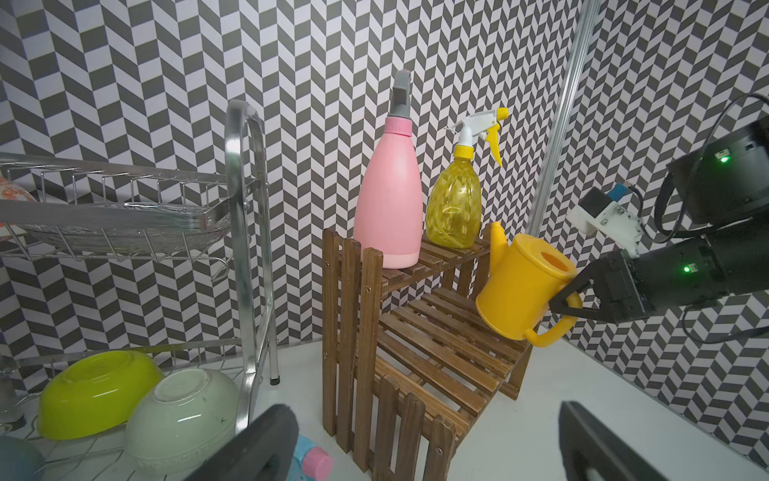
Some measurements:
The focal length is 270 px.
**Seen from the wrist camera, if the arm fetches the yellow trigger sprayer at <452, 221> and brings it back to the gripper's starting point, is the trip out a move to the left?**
No.

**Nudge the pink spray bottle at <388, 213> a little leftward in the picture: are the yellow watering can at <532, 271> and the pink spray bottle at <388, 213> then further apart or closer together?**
Further apart.

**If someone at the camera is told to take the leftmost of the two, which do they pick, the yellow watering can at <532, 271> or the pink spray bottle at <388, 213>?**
The pink spray bottle.

